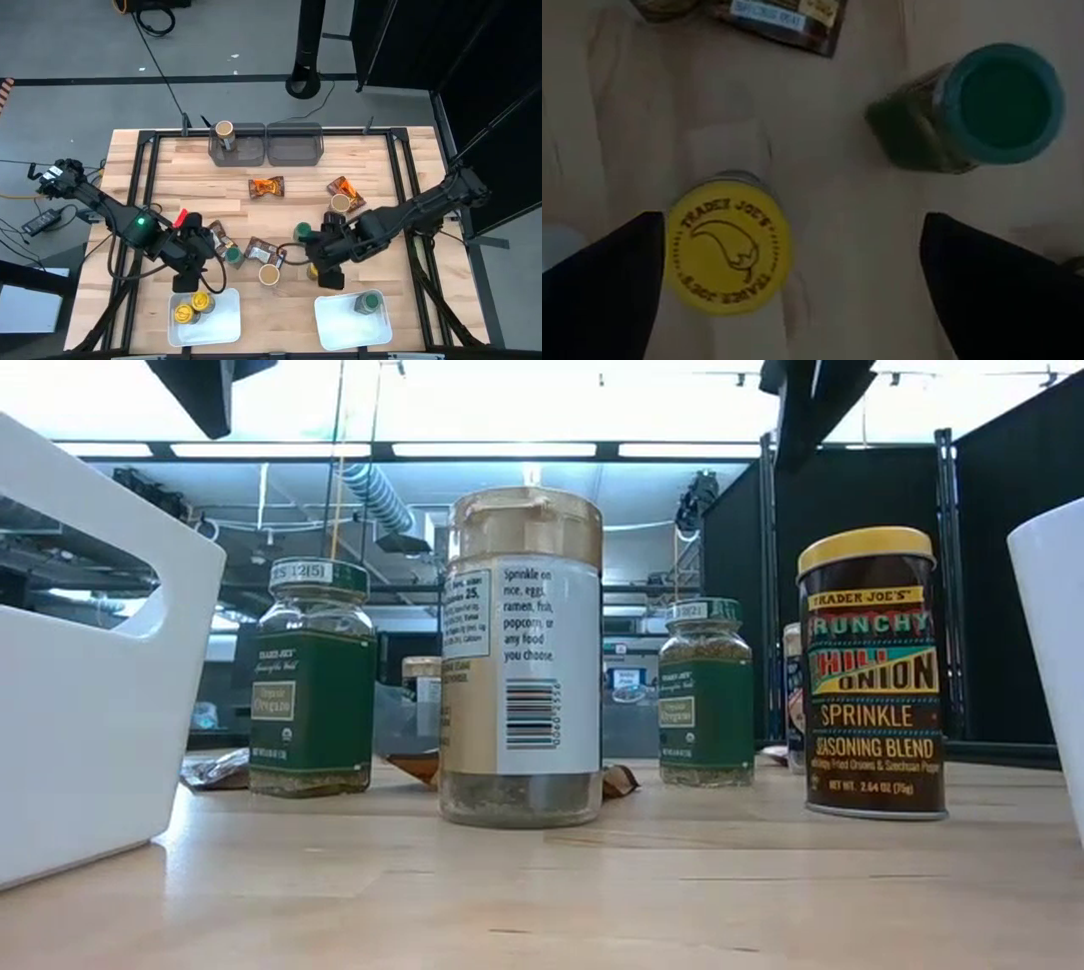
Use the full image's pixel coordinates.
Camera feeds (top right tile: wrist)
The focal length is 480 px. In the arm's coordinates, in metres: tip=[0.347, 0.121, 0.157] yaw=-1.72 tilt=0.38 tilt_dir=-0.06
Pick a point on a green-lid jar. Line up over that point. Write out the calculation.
Green-lid jar: pixel (986, 107)
Where the gripper would land: (783, 187)
Offset right in the image ≈ 0.071 m
Offset up in the image ≈ 0.036 m
Image right, in the arm's axes = (cos(yaw), sin(yaw)) = (cos(-1.72), sin(-1.72)) = (-0.149, -0.989)
Image up, in the arm's axes = (-sin(yaw), cos(yaw)) = (0.989, -0.149)
Move = offset right × image right + offset up × image up = 0.071 × (-0.149, -0.989) + 0.036 × (0.989, -0.149) = (0.025, -0.076) m
Target = tip + move = (0.347, 0.121) + (0.025, -0.076) = (0.372, 0.045) m
Length of the move = √(0.025² + (-0.076)²) = 0.080 m
Lined up already (within 0.02 m)? 0.080 ≥ 0.02, so no
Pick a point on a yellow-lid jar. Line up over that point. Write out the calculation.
Yellow-lid jar: pixel (726, 247)
Where the gripper would land: (783, 187)
Offset right in the image ≈ -0.022 m
Offset up in the image ≈ -0.014 m
Image right, in the arm's axes = (cos(yaw), sin(yaw)) = (cos(-1.72), sin(-1.72)) = (-0.149, -0.989)
Image up, in the arm's axes = (-sin(yaw), cos(yaw)) = (0.989, -0.149)
Move = offset right × image right + offset up × image up = -0.022 × (-0.149, -0.989) + (-0.014) × (0.989, -0.149) = (-0.011, 0.024) m
Target = tip + move = (0.347, 0.121) + (-0.011, 0.024) = (0.336, 0.145) m
Length of the move = √((-0.011)² + 0.024²) = 0.026 m
Lined up already (within 0.02 m)? 0.026 ≥ 0.02, so no
